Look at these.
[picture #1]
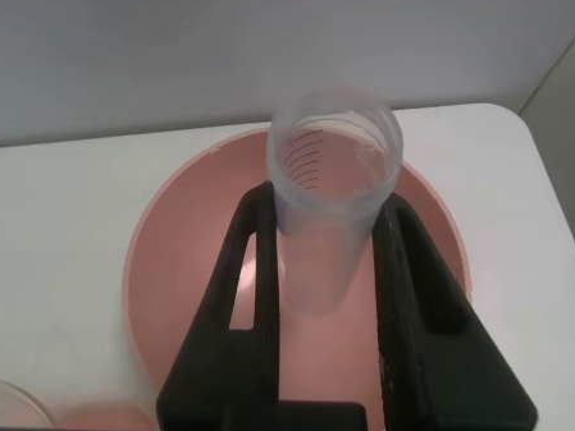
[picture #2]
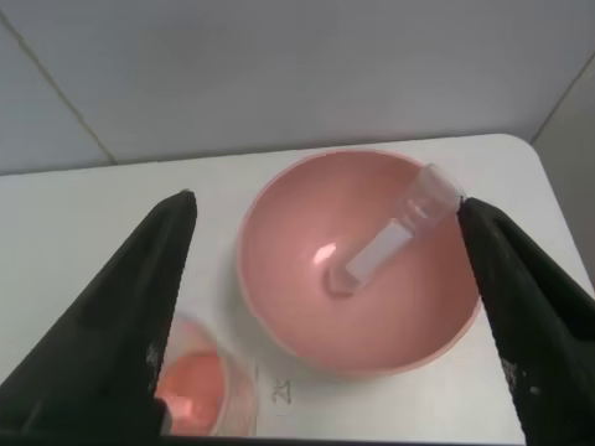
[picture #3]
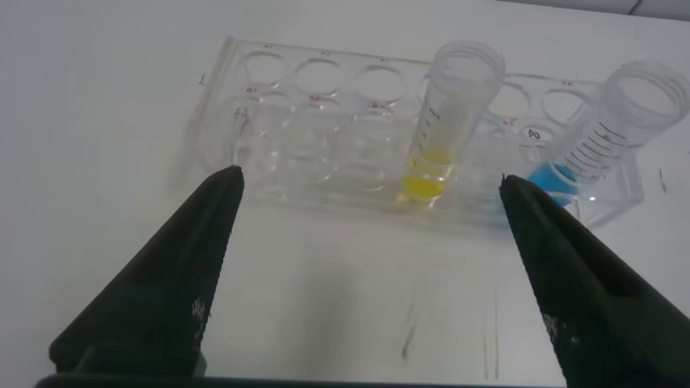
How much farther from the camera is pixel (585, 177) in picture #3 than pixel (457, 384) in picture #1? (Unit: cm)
10.9
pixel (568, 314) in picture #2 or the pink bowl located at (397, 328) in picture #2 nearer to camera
pixel (568, 314) in picture #2
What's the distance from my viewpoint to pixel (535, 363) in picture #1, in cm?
22.6
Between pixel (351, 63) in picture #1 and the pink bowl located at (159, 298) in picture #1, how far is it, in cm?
18.1
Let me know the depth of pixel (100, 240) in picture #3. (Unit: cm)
24.8
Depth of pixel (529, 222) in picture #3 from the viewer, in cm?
10.0
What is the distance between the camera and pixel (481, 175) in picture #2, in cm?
34.7
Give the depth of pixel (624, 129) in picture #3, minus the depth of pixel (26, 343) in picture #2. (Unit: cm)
-15.7
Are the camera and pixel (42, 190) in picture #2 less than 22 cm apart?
no
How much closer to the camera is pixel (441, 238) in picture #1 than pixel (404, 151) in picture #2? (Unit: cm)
17.5
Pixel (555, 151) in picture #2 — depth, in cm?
40.0
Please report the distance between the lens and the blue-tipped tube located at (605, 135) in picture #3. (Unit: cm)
15.2
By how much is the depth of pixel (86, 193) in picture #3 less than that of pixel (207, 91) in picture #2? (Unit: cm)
4.4
